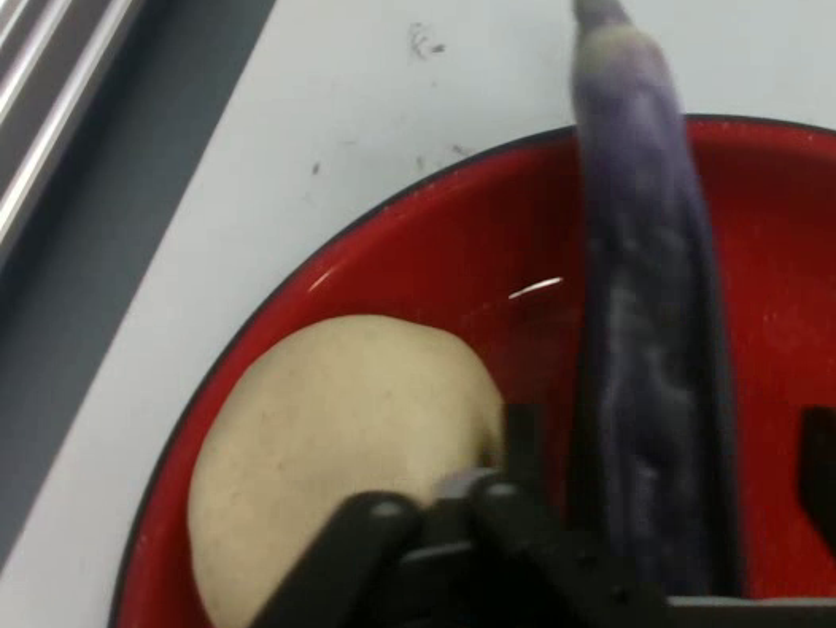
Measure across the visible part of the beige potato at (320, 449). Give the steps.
Physical span ≈ 6.9 cm
Opposite edges: (190, 539), (469, 348)
Span in the image = √((469 - 190)² + (539 - 348)²) = 338 px
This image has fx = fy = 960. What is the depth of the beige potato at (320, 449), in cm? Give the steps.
Depth = focal length × physical span / span in the image = 960 × 6.9 / 338 = 19.6 cm
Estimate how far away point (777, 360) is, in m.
0.244
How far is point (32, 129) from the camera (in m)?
0.338
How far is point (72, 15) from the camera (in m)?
0.356
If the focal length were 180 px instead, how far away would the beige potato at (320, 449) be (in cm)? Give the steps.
Depth = focal length × physical span / span in the image = 180 × 6.9 / 338 = 3.7 cm
